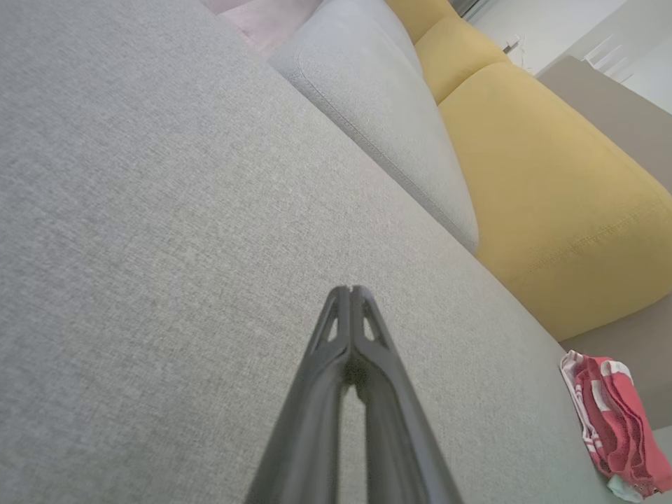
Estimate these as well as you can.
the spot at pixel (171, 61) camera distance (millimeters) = 246
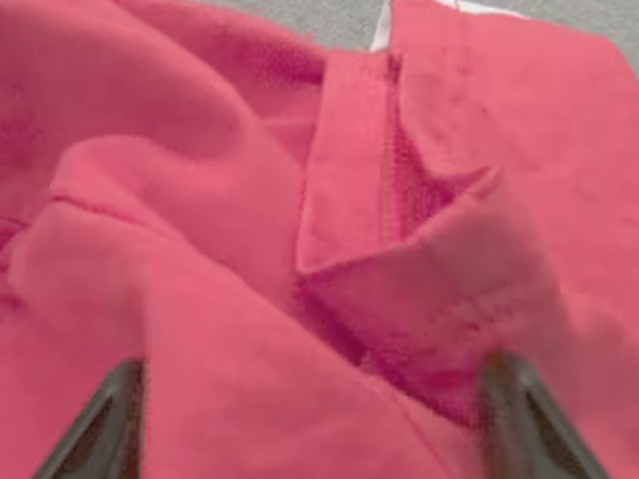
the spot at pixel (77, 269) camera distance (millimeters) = 110
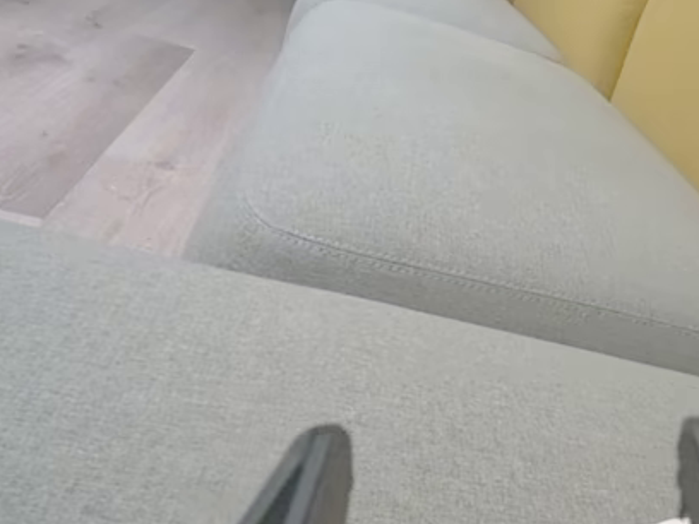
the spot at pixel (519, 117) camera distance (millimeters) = 995
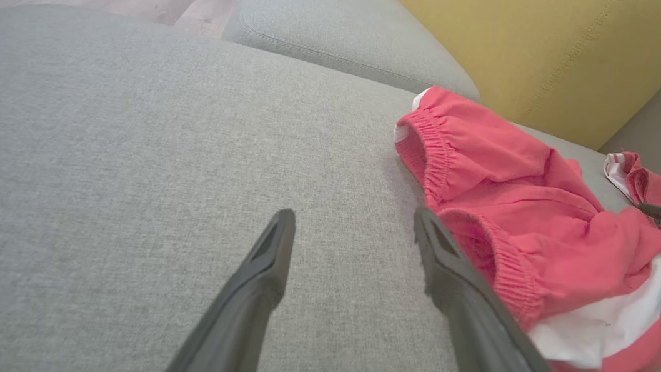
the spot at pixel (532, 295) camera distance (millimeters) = 125
